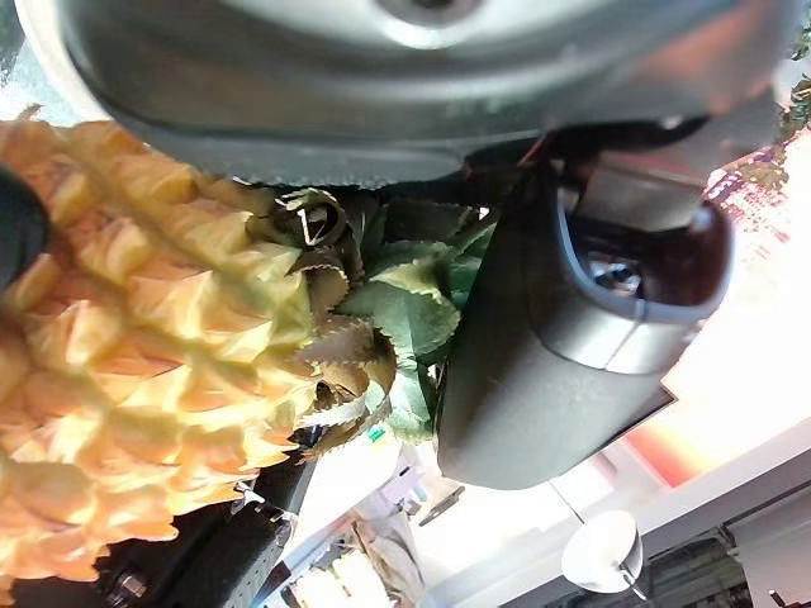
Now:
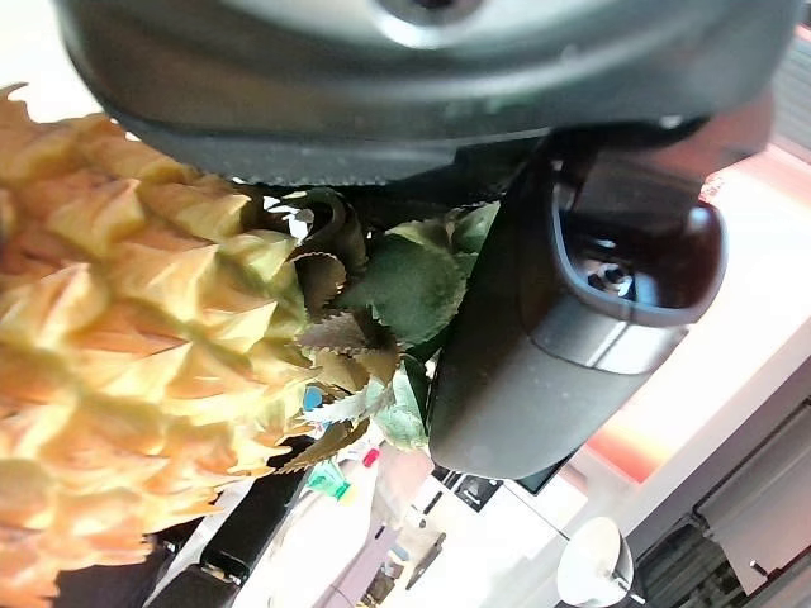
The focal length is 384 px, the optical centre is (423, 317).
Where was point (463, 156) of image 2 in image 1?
on the gripper
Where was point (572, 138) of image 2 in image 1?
on the gripper
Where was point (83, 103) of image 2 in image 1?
hidden
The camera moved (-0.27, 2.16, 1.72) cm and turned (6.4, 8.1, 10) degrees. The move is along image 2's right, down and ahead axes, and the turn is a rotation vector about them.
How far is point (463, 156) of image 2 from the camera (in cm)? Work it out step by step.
In image 1: it moves with the camera, so can't triangulate
Depth by eye ≈ 5.8 cm
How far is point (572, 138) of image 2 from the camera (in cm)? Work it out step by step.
In image 1: it moves with the camera, so can't triangulate
Depth by eye ≈ 5.0 cm
